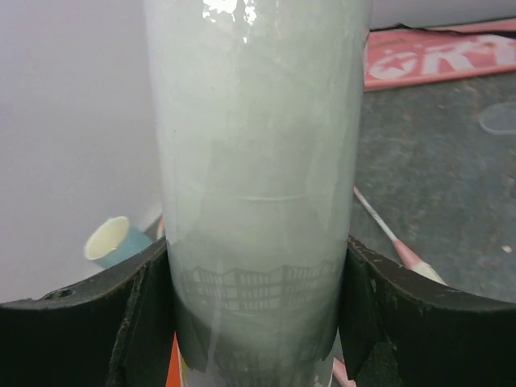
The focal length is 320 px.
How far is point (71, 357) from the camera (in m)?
0.059
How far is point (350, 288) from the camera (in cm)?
10.5
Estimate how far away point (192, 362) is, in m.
0.107
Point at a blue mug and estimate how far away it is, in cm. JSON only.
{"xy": [115, 250], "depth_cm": 46.7}
